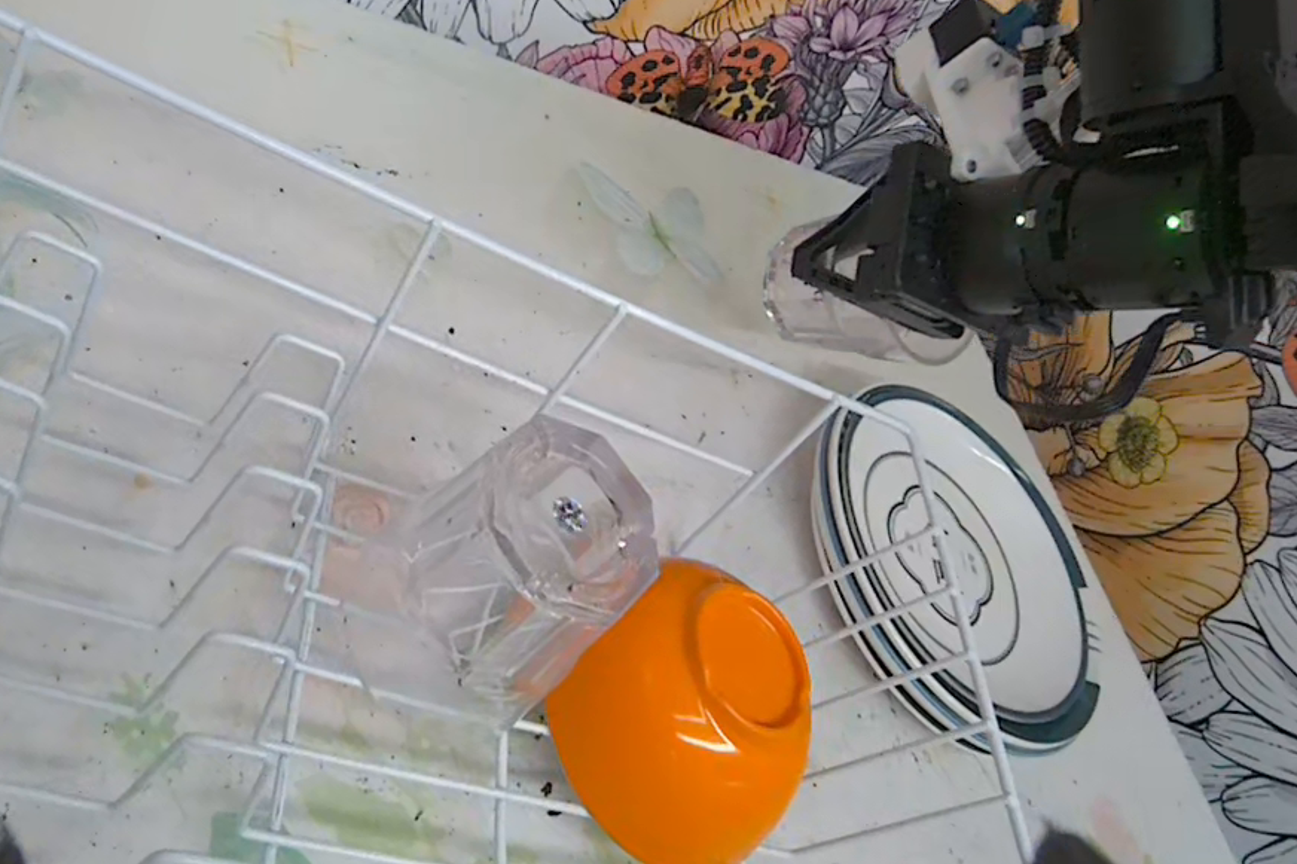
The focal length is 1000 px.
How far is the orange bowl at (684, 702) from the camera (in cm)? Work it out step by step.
Physical size ~ 10.2 cm
Edge pixels: (601, 827), (786, 621)
Size in pixels = sqrt((786 - 601)**2 + (827 - 621)**2) = 277 px
Depth = focal length * physical size / size in pixels = 1000 * 10.2 / 277 = 36.8 cm
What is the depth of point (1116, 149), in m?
0.384
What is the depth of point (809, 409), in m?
0.631
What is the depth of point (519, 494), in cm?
31.7
